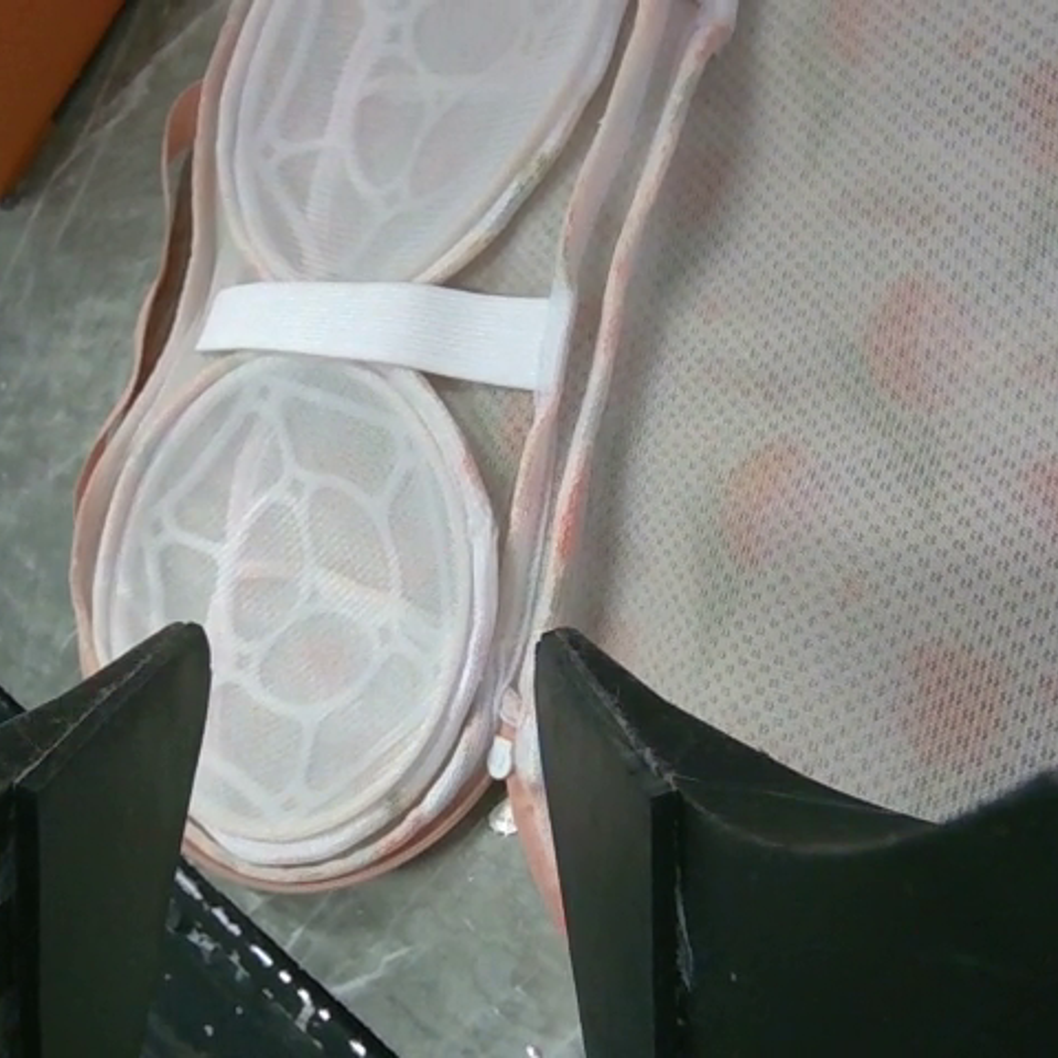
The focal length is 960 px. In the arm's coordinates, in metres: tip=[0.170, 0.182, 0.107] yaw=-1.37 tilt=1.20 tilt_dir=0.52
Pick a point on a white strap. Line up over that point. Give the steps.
White strap: at (463, 336)
Where the gripper would land: (650, 674)
Offset right in the image ~ -0.035 m
Offset up in the image ~ 0.085 m
Image right, in the arm's axes = (cos(yaw), sin(yaw)) = (cos(-1.37), sin(-1.37)) = (0.199, -0.980)
Image up, in the arm's axes = (-sin(yaw), cos(yaw)) = (0.980, 0.199)
Move = offset right * image right + offset up * image up = -0.035 * (0.199, -0.980) + 0.085 * (0.980, 0.199) = (0.076, 0.051) m
Goal = tip + move = (0.170, 0.182) + (0.076, 0.051) = (0.246, 0.233) m
Length of the move = sqrt(0.076**2 + 0.051**2) = 0.092 m
Lined up before moving (within 0.02 m)? 0.092 >= 0.02, so no
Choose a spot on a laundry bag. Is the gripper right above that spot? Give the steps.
Laundry bag: at (406, 153)
Where the gripper would land: (650, 674)
Offset right in the image ~ -0.068 m
Offset up in the image ~ 0.160 m
Image right, in the arm's axes = (cos(yaw), sin(yaw)) = (cos(-1.37), sin(-1.37)) = (0.199, -0.980)
Image up, in the arm's axes = (-sin(yaw), cos(yaw)) = (0.980, 0.199)
Move = offset right * image right + offset up * image up = -0.068 * (0.199, -0.980) + 0.160 * (0.980, 0.199) = (0.143, 0.098) m
Goal = tip + move = (0.170, 0.182) + (0.143, 0.098) = (0.313, 0.280) m
Length of the move = sqrt(0.143**2 + 0.098**2) = 0.173 m
Lined up (within 0.02 m)? 0.173 >= 0.02, so no
